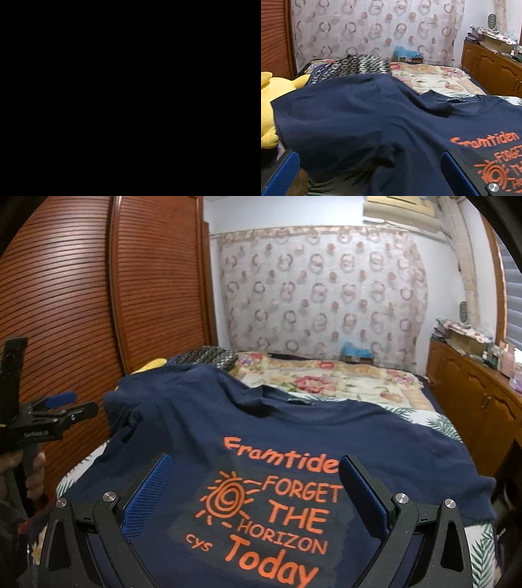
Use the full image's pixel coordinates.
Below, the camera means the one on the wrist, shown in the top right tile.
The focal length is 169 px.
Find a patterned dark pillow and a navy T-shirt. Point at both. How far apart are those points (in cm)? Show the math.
Patterned dark pillow: at (353, 65), depth ≈ 40.4 cm
Navy T-shirt: at (360, 123), depth ≈ 22.1 cm
Gap across the image ≈ 12.3 cm
Depth gap = 40.4 - 22.1 = 18.3 cm
Distance = sqrt(gap across the image^2 + depth gap^2) = sqrt(12.3^2 + 18.3^2) = 22.0 cm
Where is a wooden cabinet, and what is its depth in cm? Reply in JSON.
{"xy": [509, 77], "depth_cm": 125.9}
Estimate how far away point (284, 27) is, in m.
0.980
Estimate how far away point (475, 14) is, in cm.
182.6
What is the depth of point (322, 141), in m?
0.193
